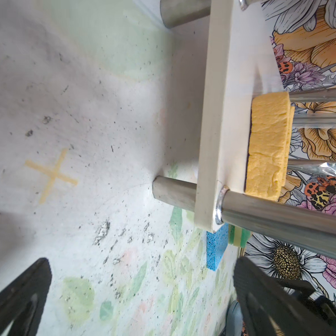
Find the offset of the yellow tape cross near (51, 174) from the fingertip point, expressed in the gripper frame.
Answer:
Approximately 5.3 cm to the left, 3.2 cm up and 3.5 cm forward.
